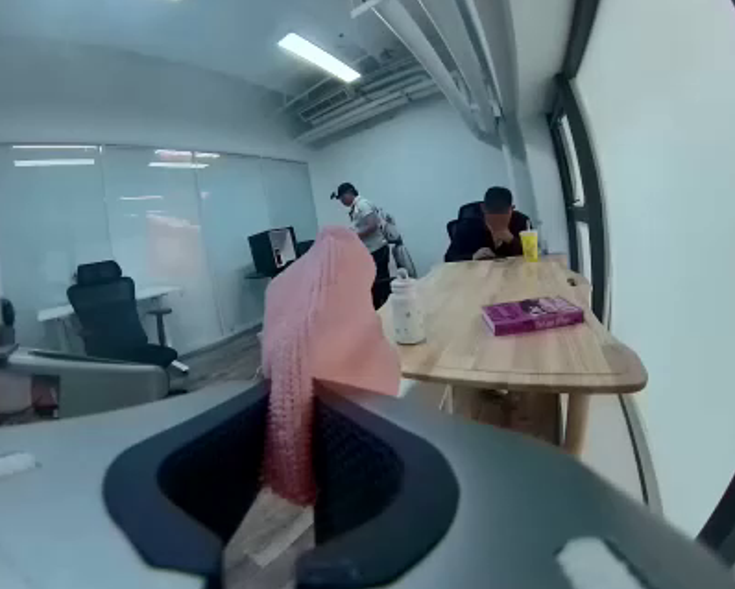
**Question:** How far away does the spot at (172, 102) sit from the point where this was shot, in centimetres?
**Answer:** About 223.8cm

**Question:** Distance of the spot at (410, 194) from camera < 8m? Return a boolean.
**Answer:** True

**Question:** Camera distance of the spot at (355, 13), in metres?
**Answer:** About 0.820m

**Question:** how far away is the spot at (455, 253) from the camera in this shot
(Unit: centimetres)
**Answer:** About 197.3cm

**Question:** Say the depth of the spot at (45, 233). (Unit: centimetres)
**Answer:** About 135.1cm

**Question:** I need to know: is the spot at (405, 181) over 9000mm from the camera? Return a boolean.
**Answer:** False

